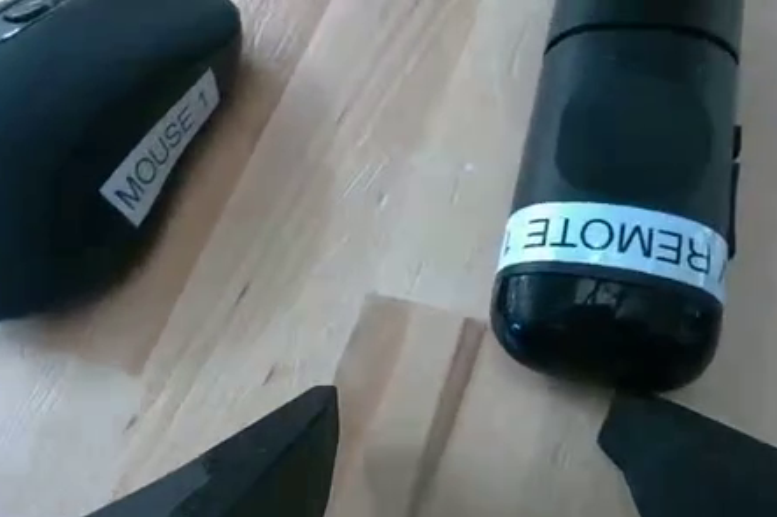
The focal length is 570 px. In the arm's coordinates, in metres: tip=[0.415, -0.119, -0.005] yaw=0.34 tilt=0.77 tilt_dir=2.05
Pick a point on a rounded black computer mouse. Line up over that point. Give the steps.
Rounded black computer mouse: pixel (42, 142)
Spot straight below the gripper: (477, 419)
Error right in the image ≈ -0.085 m
Error up in the image ≈ 0.052 m
Image right, in the arm's axes = (cos(yaw), sin(yaw)) = (cos(0.34), sin(0.34)) = (0.943, 0.333)
Image up, in the arm's axes = (-sin(yaw), cos(yaw)) = (-0.333, 0.943)
Move = error right × image right + error up × image up = -0.085 × (0.943, 0.333) + 0.052 × (-0.333, 0.943) = (-0.097, 0.021) m
Target = tip + move = (0.415, -0.119) + (-0.097, 0.021) = (0.318, -0.098) m
Distance to move = √((-0.097)² + 0.021²) = 0.099 m
Lined up before the move (within 0.02 m)? 0.099 ≥ 0.02, so no
